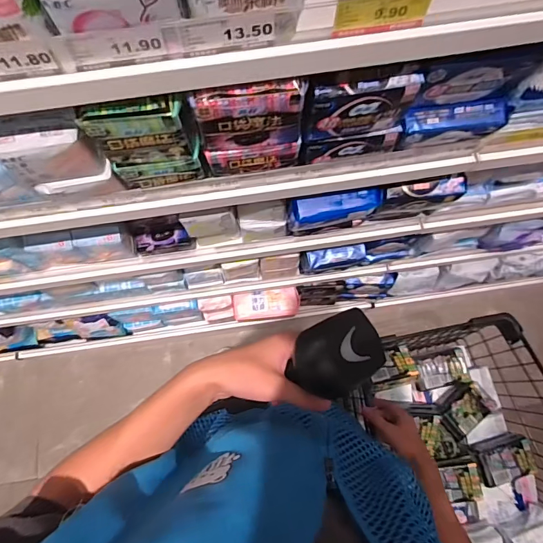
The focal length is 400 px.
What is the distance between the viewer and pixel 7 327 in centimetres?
121.5

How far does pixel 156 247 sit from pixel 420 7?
0.626 m

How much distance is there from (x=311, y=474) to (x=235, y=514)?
0.109 metres

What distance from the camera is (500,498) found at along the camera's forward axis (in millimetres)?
824

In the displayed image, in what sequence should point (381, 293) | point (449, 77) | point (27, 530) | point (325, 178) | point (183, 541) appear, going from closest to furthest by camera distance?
point (183, 541), point (27, 530), point (449, 77), point (325, 178), point (381, 293)

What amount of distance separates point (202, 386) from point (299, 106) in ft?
1.074

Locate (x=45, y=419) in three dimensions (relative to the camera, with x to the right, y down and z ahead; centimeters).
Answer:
(-93.0, 61.0, 159.6)

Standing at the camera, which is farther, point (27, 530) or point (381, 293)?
point (381, 293)

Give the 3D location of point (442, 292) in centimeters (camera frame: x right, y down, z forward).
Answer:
(61.7, 7.9, 144.2)

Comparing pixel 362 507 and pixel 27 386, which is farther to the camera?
pixel 27 386

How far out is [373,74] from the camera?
0.475m

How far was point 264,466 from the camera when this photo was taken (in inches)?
11.43

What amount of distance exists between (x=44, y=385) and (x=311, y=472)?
163.6 cm

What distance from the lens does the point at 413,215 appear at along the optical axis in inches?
36.42

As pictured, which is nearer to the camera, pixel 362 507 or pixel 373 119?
pixel 362 507

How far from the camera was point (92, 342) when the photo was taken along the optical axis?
4.750ft

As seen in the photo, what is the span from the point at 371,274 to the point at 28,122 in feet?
3.233

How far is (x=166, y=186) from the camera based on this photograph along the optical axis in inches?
23.96

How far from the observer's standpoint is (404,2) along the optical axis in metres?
0.383

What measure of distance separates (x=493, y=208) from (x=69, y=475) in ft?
3.138

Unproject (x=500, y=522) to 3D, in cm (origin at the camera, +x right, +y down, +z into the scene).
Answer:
(48.0, 52.6, 81.4)

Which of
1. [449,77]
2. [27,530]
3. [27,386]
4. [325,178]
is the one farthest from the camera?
[27,386]

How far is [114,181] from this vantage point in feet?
1.896
